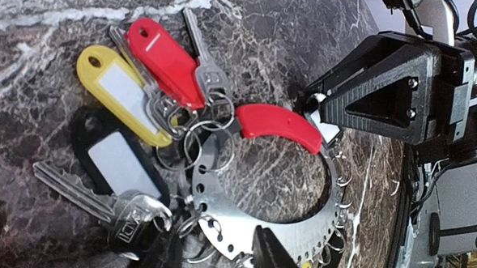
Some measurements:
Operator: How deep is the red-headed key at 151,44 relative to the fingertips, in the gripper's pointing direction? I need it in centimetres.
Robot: About 5.0 cm.
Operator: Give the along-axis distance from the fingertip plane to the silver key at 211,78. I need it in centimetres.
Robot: The silver key at 211,78: 6.1 cm.
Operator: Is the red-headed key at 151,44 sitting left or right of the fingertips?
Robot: Left, no doubt.
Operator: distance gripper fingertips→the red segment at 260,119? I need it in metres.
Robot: The red segment at 260,119 is 0.069 m away.
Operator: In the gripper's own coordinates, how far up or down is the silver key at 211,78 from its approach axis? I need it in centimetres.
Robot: It's 4.0 cm up in the gripper's frame.
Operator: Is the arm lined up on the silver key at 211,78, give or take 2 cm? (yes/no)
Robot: No
